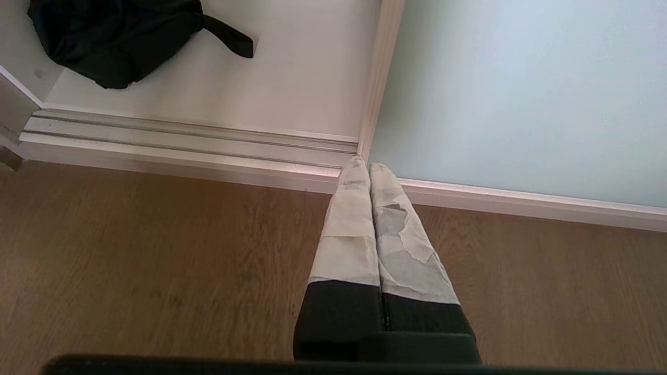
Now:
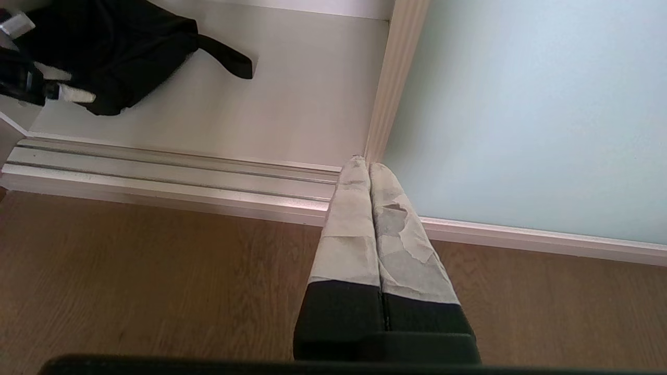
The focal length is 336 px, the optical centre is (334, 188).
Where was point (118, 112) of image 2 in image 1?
[125, 86]
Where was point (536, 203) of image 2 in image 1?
[523, 160]
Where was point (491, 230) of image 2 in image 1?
[483, 194]
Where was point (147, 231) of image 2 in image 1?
[156, 197]
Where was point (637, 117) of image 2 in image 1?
[607, 61]
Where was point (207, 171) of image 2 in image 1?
[213, 139]
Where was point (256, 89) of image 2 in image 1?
[258, 66]
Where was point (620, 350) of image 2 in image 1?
[606, 306]
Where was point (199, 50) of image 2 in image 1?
[203, 30]
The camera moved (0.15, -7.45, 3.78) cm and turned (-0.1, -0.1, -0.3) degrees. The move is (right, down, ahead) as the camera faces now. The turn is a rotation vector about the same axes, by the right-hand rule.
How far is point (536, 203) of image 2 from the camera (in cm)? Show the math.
Same point in image 1: (523, 160)
Lens distortion: small
Without the rotation = (523, 160) rotated by (0.1, 0.1, 0.3) degrees = (524, 160)
Parallax in y = 160 - 203 = -43 px
Pixels from centre = 160 - 188 = -28 px
Depth = (focal length × move down - pixels from centre × move ahead) / parallax = (336 × (-7.45) - (-28) × 3.78) / (-43) = (-2503.2 - (-105.84)) / (-43) = -2397.36 / (-43) = 55.8 cm
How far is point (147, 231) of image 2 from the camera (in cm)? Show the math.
Same point in image 1: (156, 197)
Lens distortion: small
Without the rotation = (156, 197) rotated by (0.1, 0.1, 0.3) degrees = (157, 195)
Parallax in y = 195 - 231 = -36 px
Pixels from centre = 195 - 188 = 7 px
Depth = (focal length × move down - pixels from centre × move ahead) / parallax = (336 × (-7.45) - 7 × 3.78) / (-36) = (-2503.2 - 26.46) / (-36) = -2529.66 / (-36) = 70.3 cm
